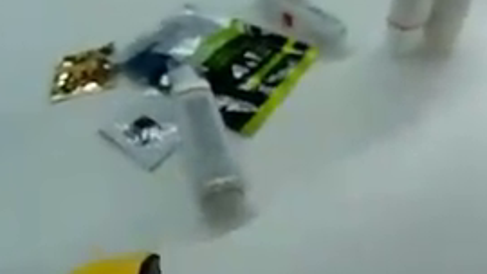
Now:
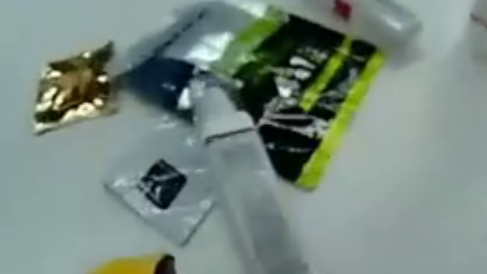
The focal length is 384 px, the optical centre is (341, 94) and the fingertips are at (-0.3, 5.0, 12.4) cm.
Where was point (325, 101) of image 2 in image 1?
[267, 82]
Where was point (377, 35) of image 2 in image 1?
[312, 37]
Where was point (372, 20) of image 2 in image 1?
[308, 26]
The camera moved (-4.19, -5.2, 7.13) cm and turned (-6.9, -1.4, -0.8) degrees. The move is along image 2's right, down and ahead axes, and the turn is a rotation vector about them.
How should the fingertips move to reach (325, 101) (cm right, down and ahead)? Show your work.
Same point in image 1: (267, 82)
Lens distortion: small
Without the rotation = (267, 82) rotated by (6.9, 1.4, 0.8) degrees = (276, 34)
Parallax in y = 34 − 101 = -67 px
Pixels from centre = 34 − 94 = -60 px
Depth = (focal length × move down − pixels from centre × move ahead) / parallax = (384 × (-5.2) − (-60) × 7.13) / (-67) = (-1996.8 − (-427.8)) / (-67) = -1569 / (-67) = 23.4 cm
Right of the camera = (x − centre x) × depth / focal length = (325 − 341) × 23.4 / 384 = -1.0 cm
Down from the camera = (y − centre y) × depth / focal length = (101 − 94) × 23.4 / 384 = 0.4 cm
From the fingertips = (right, down, depth) − fingertips = (-1.0, 0.4, 23.4) − (-0.3, 5.0, 12.4) = (-0.7, -4.6, 11.0) cm
If I closed now, would that point be between the fingertips? no
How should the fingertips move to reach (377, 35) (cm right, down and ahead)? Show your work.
Same point in image 1: (312, 37)
Lens distortion: small
Without the rotation = (312, 37) rotated by (6.9, 1.4, 0.8) degrees = (322, -12)
Parallax in x = 322 − 377 = -55 px
Pixels from centre = 322 − 341 = -19 px
Depth = (focal length × move right − pixels from centre × move ahead) / parallax = (384 × (-4.19) − (-19) × 7.13) / (-55) = (-1608.96 − (-135.47)) / (-55) = -1473.49 / (-55) = 26.8 cm
Right of the camera = (x − centre x) × depth / focal length = (377 − 341) × 26.8 / 384 = 2.5 cm
Down from the camera = (y − centre y) × depth / focal length = (35 − 94) × 26.8 / 384 = -4.1 cm
From the fingertips = (right, down, depth) − fingertips = (2.5, -4.1, 26.8) − (-0.3, 5.0, 12.4) = (2.8, -9.1, 14.4) cm
If I closed now, would that point be between the fingertips? no
